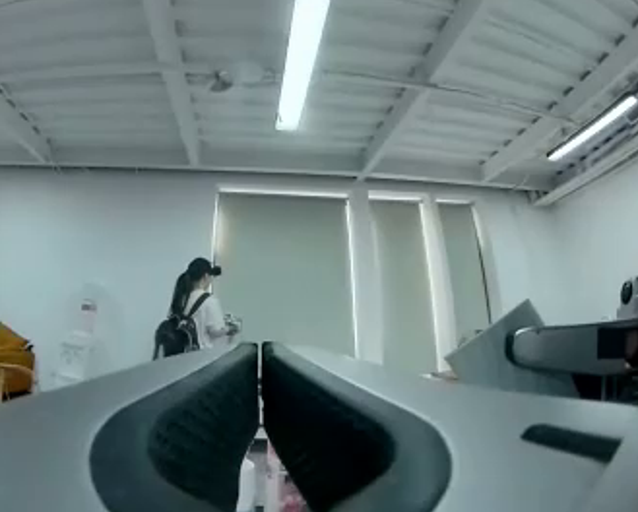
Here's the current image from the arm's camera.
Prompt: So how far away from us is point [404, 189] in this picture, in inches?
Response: 155.6 inches.

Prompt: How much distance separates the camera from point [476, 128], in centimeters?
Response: Looks like 307.0 centimeters.

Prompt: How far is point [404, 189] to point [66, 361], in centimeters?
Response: approx 453.0 centimeters

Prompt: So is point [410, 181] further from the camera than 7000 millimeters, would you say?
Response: No

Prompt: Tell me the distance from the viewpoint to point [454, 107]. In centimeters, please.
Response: I'd estimate 270.5 centimeters.

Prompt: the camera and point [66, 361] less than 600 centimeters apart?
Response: Yes

